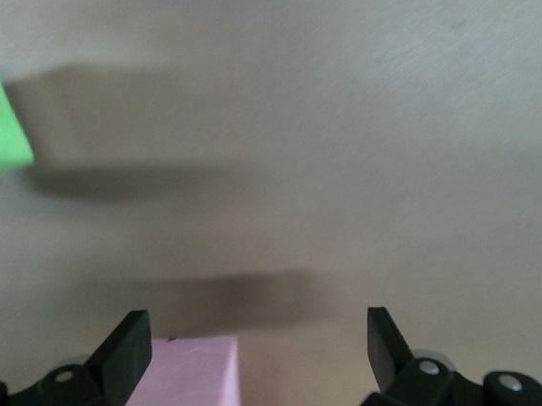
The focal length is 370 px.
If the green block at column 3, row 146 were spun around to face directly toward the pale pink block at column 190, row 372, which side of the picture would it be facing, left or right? right
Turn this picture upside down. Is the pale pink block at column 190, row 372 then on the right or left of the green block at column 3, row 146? left
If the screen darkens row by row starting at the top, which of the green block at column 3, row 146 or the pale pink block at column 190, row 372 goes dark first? the green block
